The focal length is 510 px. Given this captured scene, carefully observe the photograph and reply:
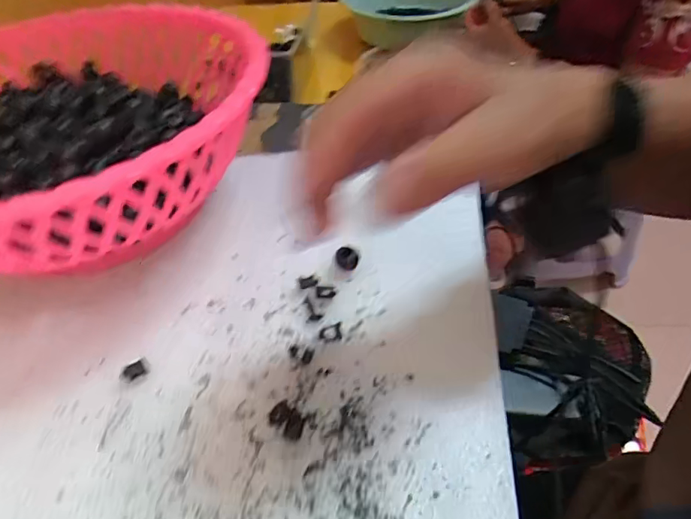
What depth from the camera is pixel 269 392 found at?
29.6 cm

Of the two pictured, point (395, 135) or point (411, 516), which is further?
point (411, 516)

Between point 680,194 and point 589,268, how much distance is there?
1.229 ft

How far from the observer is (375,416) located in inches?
11.10

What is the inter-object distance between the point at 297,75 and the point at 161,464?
0.878m

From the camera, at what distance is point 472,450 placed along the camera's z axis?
26.7 centimetres

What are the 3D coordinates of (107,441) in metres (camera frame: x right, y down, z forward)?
(-0.131, 0.100, 0.280)

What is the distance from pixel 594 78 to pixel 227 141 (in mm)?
205

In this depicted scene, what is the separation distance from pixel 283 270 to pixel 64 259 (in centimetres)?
13.7

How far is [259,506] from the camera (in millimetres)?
253

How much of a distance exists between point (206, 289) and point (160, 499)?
5.42 inches

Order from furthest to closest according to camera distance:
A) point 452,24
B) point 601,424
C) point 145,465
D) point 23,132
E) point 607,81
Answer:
point 452,24 > point 601,424 > point 23,132 > point 145,465 > point 607,81

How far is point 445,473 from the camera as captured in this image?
260 millimetres

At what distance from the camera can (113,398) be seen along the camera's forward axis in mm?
295

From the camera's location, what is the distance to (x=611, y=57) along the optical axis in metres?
0.840

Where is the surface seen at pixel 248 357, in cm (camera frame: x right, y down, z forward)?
(-5.9, 6.0, 31.3)

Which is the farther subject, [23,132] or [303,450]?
[23,132]

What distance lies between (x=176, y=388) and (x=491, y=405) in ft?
0.594

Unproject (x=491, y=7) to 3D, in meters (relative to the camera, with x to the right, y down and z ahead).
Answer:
(0.279, -0.479, 0.970)

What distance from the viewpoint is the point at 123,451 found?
0.901ft

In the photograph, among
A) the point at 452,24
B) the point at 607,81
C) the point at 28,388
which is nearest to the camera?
the point at 607,81

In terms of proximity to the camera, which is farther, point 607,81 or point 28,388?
point 28,388

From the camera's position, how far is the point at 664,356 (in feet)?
2.283
